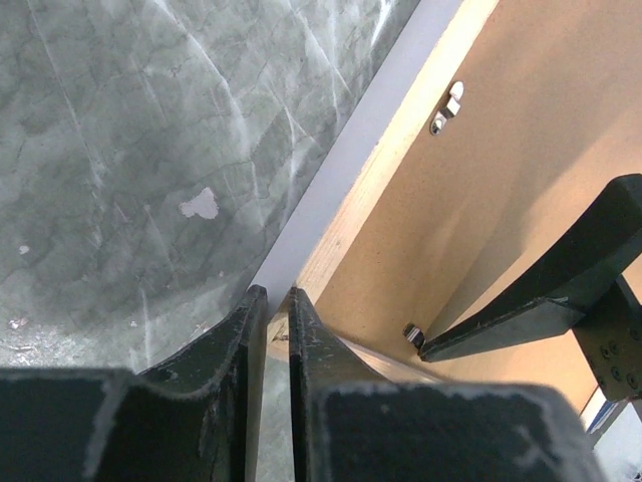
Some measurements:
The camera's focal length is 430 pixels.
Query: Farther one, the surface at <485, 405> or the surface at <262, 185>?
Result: The surface at <262, 185>.
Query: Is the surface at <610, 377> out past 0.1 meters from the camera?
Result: Yes.
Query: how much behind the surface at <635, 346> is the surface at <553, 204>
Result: 0.070 meters.
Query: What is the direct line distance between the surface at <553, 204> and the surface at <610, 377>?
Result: 0.097 meters.
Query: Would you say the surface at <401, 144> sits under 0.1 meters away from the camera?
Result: No.
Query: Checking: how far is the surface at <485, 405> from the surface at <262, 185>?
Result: 0.126 meters.
